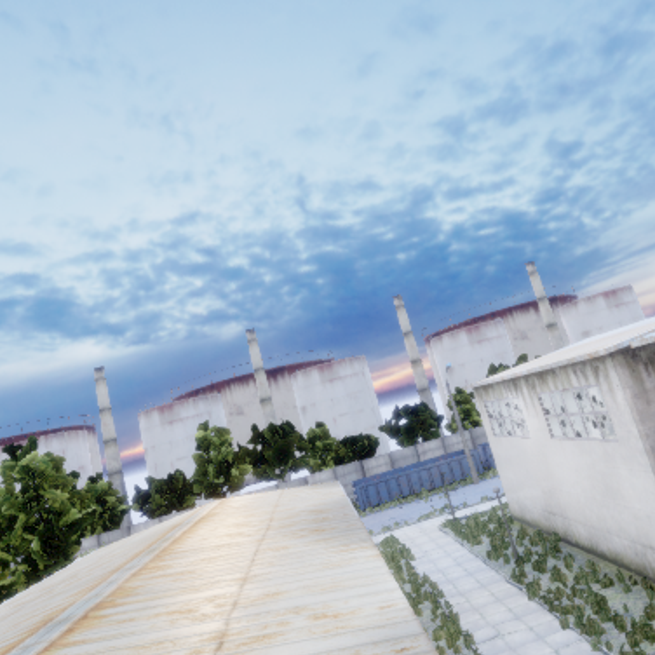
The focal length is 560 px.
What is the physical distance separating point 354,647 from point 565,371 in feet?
55.3

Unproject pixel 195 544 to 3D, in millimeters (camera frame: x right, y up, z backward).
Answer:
(-4037, -6731, -18204)

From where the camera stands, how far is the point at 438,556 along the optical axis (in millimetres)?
30282

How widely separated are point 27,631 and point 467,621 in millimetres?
15065

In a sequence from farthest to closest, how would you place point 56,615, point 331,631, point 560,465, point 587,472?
point 560,465
point 587,472
point 56,615
point 331,631

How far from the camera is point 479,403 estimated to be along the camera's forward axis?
111ft

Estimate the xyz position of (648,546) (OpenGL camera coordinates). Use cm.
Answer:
(1115, -751, -1929)

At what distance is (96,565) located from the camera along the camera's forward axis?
21.2 m

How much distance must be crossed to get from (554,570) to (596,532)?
2340 mm

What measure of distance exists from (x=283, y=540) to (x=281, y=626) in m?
7.31

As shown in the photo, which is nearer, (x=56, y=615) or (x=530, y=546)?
(x=56, y=615)

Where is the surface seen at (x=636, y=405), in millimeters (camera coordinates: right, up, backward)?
(10308, -2554, -18227)

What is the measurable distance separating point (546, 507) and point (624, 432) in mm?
10264

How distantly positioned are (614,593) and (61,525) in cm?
2749

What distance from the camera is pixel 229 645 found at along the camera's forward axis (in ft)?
29.2

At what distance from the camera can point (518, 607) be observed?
21.0 meters

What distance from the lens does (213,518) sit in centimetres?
2377

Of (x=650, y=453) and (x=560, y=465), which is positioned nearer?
(x=650, y=453)

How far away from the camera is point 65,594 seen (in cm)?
1597

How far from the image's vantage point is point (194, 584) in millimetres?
13068

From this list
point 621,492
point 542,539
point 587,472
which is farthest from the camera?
point 542,539

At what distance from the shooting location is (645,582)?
19.2 metres

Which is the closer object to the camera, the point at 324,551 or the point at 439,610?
the point at 324,551
